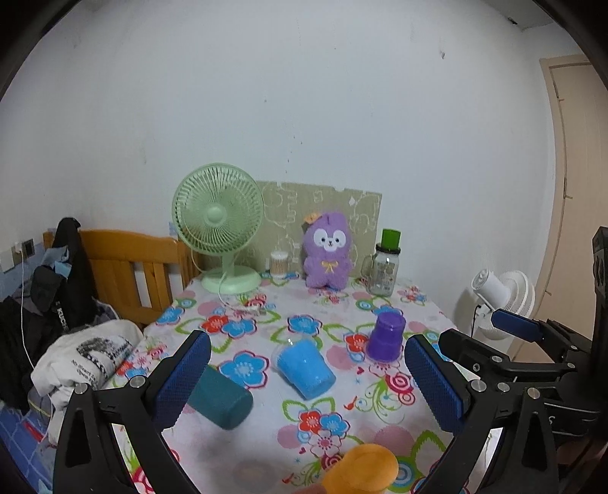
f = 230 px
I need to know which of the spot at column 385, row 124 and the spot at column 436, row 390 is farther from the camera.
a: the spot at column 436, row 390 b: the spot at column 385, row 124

b

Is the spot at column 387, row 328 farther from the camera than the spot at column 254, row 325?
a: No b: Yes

a

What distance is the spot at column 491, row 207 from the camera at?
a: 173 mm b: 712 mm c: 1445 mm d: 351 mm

b

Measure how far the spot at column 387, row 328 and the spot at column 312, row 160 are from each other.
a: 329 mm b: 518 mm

b

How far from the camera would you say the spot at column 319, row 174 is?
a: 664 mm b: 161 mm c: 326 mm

a

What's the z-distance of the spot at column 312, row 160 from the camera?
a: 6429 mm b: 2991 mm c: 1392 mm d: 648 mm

d

